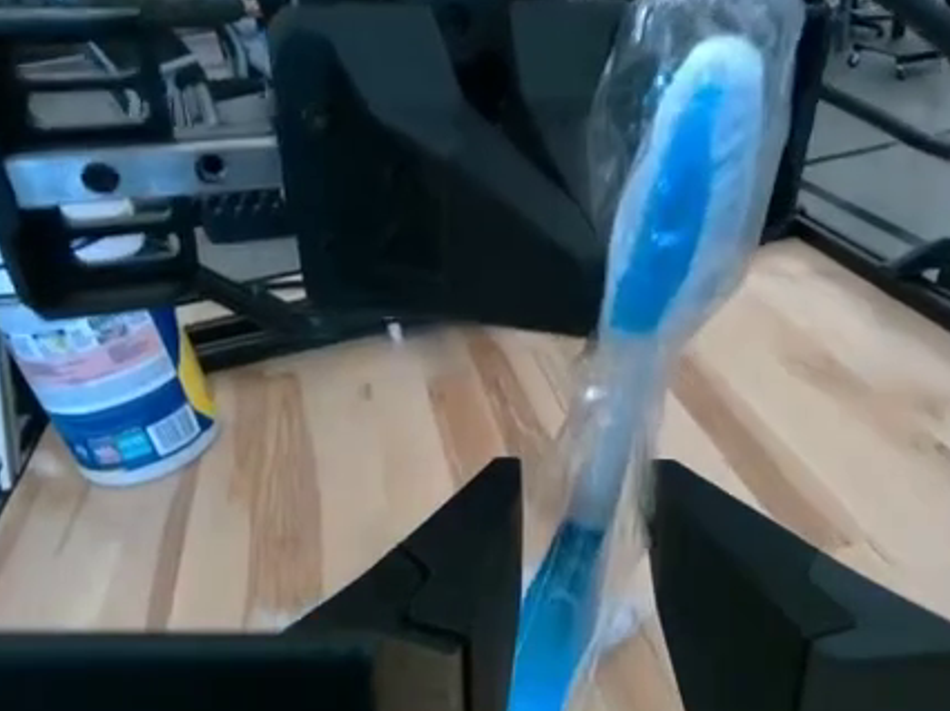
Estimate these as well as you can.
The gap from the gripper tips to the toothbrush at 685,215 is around 5 centimetres.
